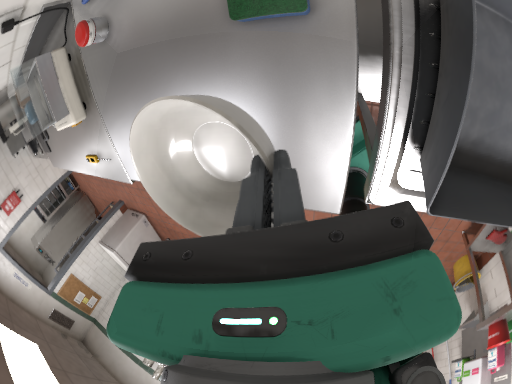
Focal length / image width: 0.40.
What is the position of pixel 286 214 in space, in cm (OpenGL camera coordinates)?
(1.3, -1.0, -8.8)

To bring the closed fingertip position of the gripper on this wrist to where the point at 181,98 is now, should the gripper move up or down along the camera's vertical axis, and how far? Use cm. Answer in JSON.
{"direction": "up", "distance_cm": 3.6}

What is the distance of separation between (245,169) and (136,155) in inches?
4.27

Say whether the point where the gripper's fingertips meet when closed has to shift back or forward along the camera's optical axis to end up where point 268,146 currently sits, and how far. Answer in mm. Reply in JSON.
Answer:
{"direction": "back", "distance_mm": 18}

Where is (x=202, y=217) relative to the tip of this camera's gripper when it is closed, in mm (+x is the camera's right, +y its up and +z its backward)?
(-71, -49, -69)

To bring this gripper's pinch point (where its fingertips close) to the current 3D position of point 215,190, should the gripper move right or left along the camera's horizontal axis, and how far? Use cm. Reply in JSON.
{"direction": "left", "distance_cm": 5.7}

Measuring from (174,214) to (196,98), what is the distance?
0.140 m

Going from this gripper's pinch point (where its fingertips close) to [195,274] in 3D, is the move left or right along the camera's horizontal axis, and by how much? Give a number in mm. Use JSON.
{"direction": "left", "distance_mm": 31}

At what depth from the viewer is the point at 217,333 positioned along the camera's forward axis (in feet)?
0.136

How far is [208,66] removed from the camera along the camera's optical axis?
269 millimetres

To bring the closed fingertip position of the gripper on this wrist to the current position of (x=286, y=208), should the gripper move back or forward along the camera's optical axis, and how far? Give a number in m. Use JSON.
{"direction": "back", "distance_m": 0.059}

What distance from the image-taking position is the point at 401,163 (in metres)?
0.281

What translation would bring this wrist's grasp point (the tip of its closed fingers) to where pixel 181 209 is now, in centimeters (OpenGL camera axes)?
(-9.5, -4.1, -6.6)

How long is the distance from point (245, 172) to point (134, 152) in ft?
0.363

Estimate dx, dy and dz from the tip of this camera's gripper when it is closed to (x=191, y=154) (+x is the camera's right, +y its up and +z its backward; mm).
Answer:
(-81, 19, -59)

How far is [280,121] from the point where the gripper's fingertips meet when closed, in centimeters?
16.7

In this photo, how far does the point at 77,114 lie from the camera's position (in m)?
0.426

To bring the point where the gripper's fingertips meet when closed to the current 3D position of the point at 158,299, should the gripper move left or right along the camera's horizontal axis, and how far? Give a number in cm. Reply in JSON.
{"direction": "left", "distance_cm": 4.3}

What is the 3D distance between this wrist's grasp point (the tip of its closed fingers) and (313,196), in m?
0.234

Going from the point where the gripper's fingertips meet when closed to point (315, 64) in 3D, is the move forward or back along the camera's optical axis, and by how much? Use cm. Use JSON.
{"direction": "forward", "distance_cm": 6.9}
